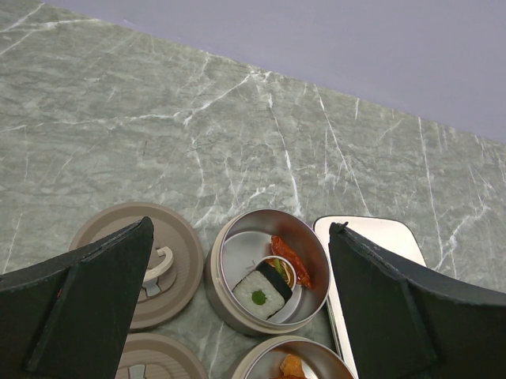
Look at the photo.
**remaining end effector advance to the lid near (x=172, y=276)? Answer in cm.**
3.5 cm.

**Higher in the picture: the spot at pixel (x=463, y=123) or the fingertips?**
The spot at pixel (x=463, y=123).

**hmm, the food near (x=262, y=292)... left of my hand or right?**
Right.

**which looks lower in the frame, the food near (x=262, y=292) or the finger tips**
The food near (x=262, y=292).

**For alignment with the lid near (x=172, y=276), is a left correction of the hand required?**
Yes.

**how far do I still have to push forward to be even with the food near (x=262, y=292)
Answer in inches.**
0.9 in.

